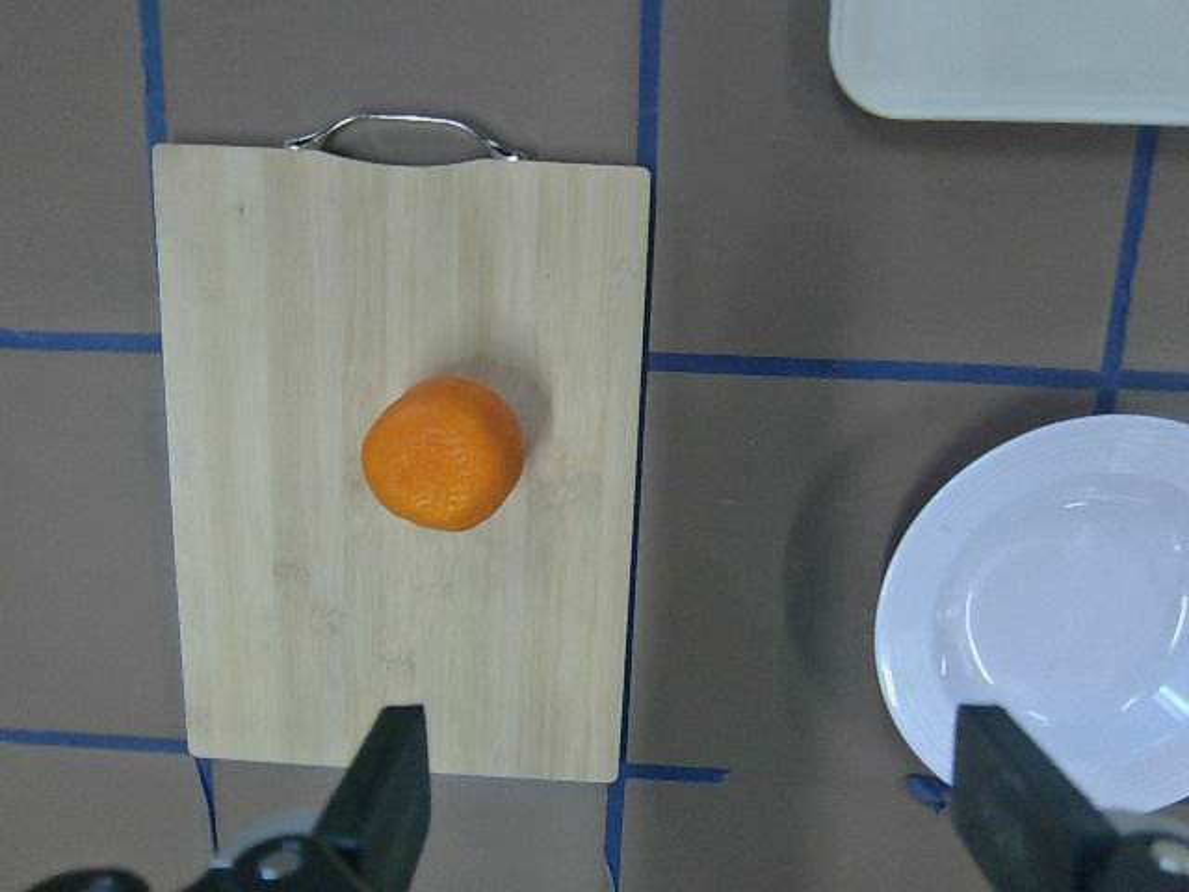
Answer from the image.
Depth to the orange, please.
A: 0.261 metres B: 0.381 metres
B
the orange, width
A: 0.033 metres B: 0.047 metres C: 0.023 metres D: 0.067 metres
D
